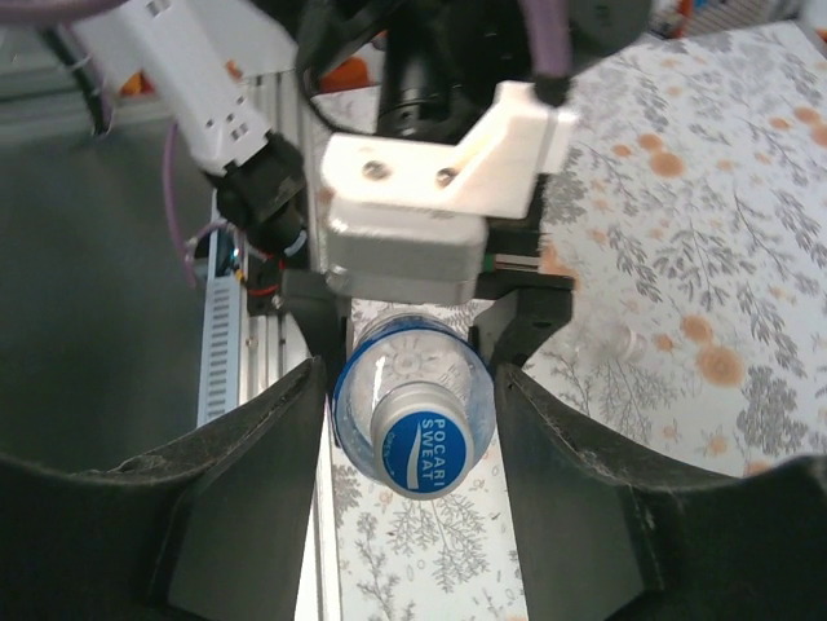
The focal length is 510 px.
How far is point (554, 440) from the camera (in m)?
0.088
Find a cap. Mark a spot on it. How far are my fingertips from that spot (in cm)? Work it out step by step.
Where the fingertips would meet: at (410, 374), depth ≈ 14.9 cm
Cap: at (420, 434), depth ≈ 14.6 cm
Ahead = object depth − fingertip depth = 14.6 − 14.9 = -0.3 cm
Right of the fingertips ≈ 0.3 cm
Down from the fingertips ≈ 1.7 cm
Distance = √(ahead² + right² + down²) = √((-0.3)² + 0.3² + 1.7²) = 1.8 cm
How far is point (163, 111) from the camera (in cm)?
72.4
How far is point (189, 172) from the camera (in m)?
0.665
